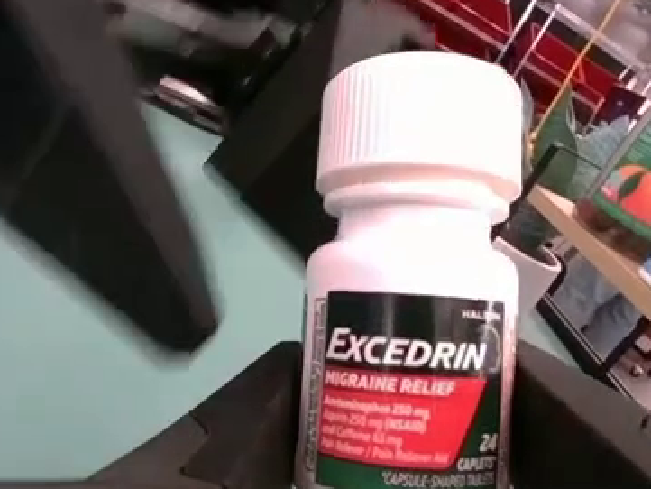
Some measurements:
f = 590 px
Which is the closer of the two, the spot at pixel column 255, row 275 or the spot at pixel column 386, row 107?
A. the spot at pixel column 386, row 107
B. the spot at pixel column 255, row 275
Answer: A
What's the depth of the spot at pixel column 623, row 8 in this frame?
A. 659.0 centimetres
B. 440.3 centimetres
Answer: B
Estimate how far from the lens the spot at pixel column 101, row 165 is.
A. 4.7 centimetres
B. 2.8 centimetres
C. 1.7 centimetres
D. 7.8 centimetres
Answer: D
